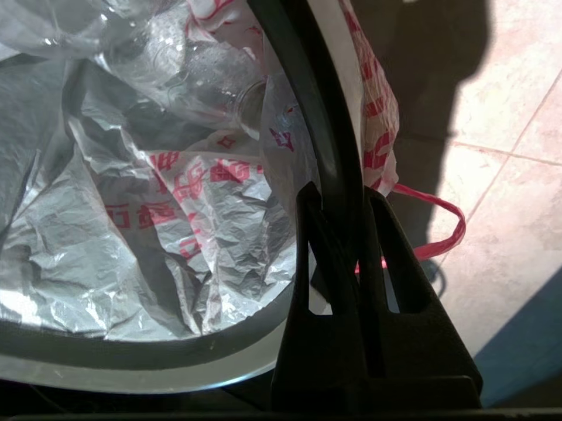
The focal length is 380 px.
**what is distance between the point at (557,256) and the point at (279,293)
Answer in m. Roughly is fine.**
0.50 m

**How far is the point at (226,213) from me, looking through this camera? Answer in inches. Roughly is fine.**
It's 8 in away.

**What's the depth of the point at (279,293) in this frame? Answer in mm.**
Looks like 186 mm.

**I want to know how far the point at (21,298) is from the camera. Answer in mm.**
It's about 212 mm away.

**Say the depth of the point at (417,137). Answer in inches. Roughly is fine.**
The point at (417,137) sits about 16 in away.

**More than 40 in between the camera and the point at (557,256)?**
no

